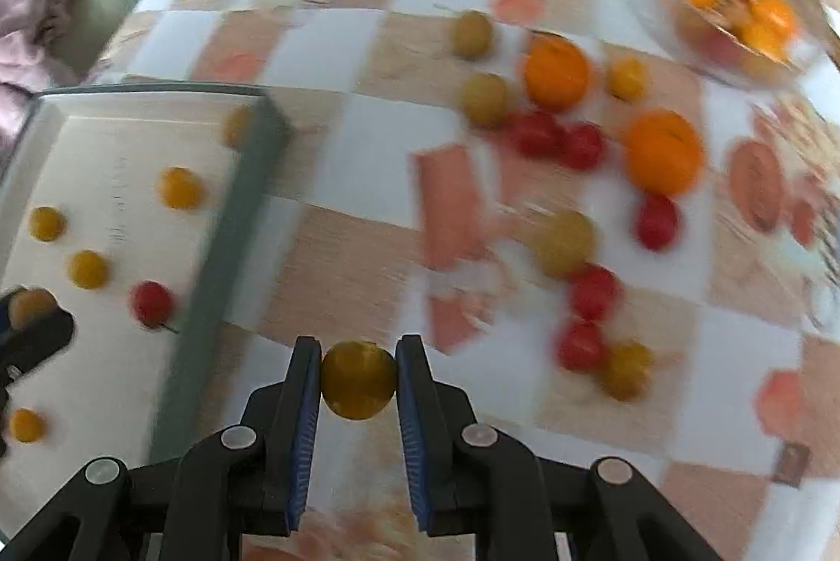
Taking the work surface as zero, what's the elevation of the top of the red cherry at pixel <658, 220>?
It reaches 0.018 metres.
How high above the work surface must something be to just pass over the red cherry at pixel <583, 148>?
Its top is 0.017 metres up.
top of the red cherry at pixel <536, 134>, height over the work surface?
It reaches 0.016 metres.
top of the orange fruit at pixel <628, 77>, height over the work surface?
Its top is 0.018 metres up.
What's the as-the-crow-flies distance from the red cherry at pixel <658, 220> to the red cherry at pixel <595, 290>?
About 0.041 metres.
